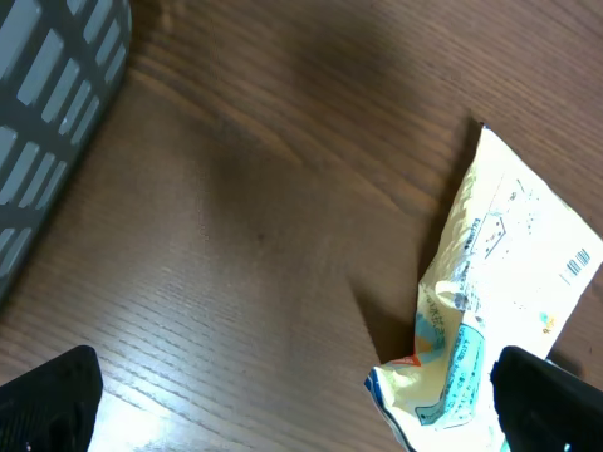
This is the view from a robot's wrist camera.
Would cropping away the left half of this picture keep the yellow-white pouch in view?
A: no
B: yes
B
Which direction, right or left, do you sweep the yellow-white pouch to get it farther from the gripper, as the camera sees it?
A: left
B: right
B
